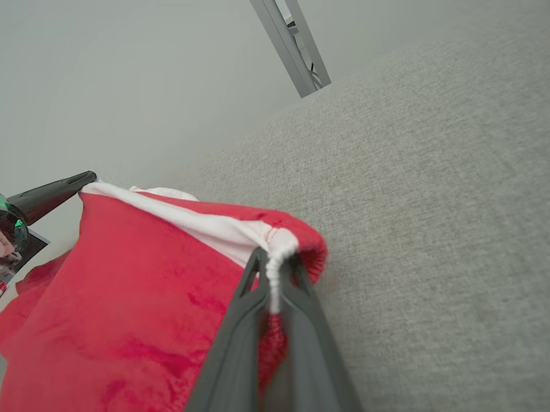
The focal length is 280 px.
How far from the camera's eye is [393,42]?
0.524m

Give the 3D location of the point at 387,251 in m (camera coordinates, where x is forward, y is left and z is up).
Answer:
(0.113, -0.045, -0.018)

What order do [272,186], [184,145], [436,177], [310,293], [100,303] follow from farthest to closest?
1. [184,145]
2. [272,186]
3. [100,303]
4. [436,177]
5. [310,293]

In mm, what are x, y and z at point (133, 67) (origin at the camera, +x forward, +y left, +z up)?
(573, 280, 274)

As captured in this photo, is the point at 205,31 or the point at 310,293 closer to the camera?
the point at 310,293

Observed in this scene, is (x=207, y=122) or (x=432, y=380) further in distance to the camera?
(x=207, y=122)

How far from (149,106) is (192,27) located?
0.620 ft

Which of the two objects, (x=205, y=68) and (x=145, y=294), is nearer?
(x=145, y=294)

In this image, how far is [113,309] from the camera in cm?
14.6

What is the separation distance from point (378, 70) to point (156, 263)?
0.232m

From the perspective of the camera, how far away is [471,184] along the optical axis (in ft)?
0.381

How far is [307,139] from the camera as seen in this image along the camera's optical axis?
214 millimetres

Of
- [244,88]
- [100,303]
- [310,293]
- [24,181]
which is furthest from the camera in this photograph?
[24,181]

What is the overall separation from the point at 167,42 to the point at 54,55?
0.790 ft

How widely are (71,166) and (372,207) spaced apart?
2.777 ft

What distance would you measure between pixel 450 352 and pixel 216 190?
192 mm

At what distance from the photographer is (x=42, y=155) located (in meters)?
0.720

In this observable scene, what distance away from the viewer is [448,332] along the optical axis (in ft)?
0.276

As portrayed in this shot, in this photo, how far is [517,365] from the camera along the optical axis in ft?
0.233

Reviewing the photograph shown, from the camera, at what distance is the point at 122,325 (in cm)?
13.6

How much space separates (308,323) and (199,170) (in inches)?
10.13

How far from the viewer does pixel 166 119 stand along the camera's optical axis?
0.641 metres

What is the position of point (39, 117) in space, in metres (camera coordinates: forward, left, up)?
(0.653, 0.549, 0.206)
